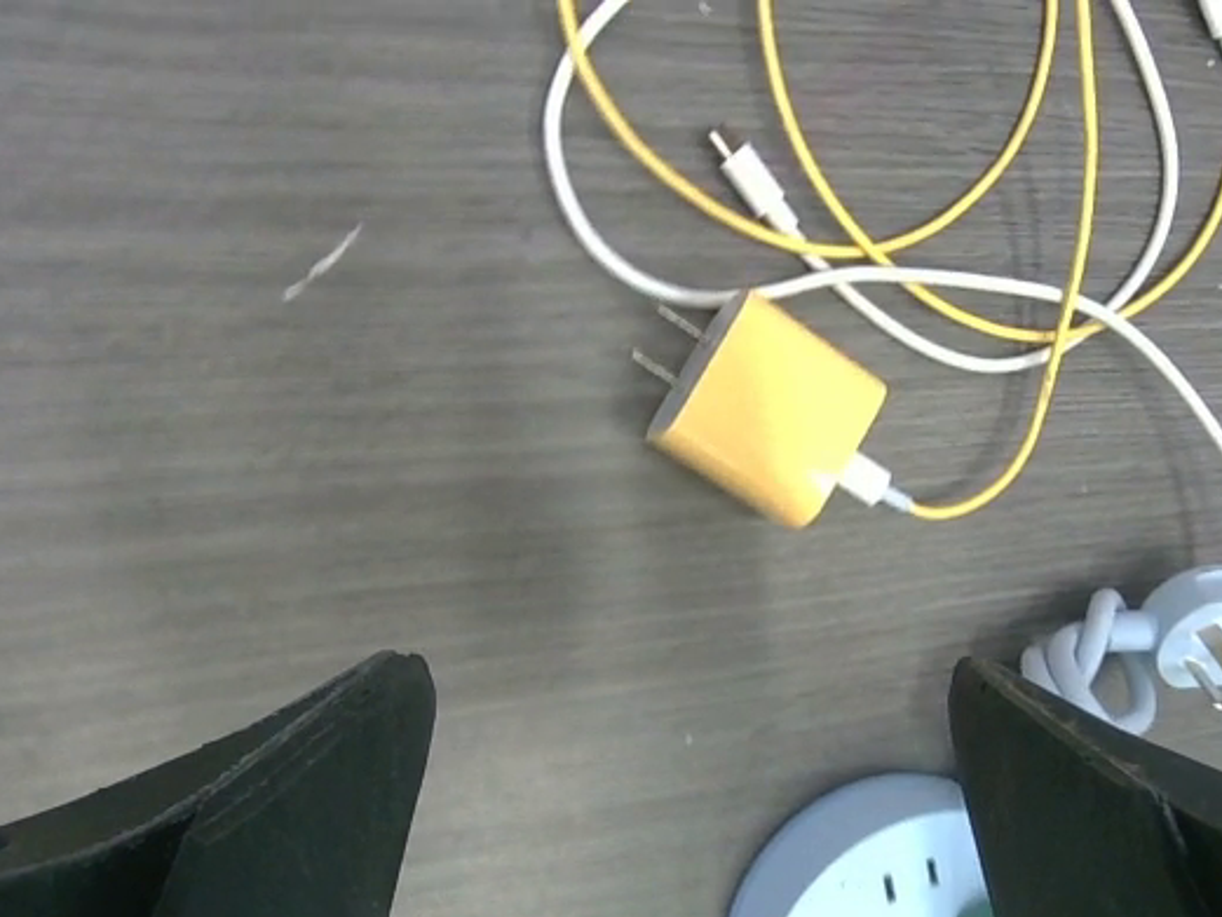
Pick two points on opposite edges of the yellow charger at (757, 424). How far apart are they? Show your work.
Real span ≈ 4.2 cm
Opposite edges: (720, 484), (815, 333)
Span in the image = √((815 - 720)² + (484 - 333)²) = 178 px
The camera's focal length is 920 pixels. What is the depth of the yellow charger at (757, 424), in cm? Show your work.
Distance = focal length × real span / span in the image = 920 × 4.2 / 178 = 21.7 cm
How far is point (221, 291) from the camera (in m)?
0.203
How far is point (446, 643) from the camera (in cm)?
22.6
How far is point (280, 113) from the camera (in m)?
0.202
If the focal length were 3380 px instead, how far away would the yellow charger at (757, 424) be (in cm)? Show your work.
Distance = focal length × real span / span in the image = 3380 × 4.2 / 178 = 79.8 cm
